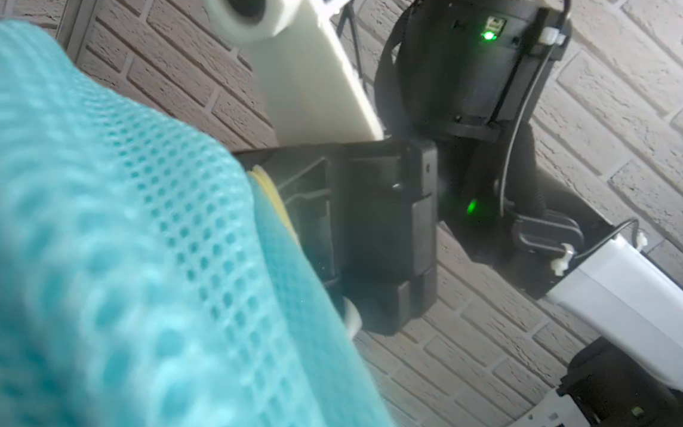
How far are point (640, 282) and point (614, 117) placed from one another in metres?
0.372

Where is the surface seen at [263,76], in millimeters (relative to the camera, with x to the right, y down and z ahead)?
(-33, -52, 168)

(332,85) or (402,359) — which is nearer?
(332,85)

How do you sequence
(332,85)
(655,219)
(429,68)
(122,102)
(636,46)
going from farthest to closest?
(655,219)
(636,46)
(429,68)
(332,85)
(122,102)

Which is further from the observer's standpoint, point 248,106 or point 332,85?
point 248,106

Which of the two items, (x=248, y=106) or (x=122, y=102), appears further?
(x=248, y=106)

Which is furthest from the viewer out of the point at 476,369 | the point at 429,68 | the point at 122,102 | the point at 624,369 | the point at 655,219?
the point at 476,369

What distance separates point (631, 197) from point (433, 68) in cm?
56.2

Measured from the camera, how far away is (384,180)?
158mm

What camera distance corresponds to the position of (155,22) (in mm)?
613

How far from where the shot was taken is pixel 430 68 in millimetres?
215

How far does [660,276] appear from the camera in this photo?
0.320 metres

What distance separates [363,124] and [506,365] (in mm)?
702

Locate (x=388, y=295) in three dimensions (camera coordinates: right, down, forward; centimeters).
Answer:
(1.7, 3.0, 15.8)

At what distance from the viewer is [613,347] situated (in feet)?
1.268

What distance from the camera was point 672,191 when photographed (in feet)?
2.082

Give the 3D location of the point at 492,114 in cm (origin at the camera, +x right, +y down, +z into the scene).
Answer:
(7.6, -4.7, 22.7)

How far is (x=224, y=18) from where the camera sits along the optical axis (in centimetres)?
15.2

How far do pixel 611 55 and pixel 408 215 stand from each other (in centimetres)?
56.7

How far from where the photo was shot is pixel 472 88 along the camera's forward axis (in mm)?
219

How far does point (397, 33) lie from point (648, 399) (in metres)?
0.350

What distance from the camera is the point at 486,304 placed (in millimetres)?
710
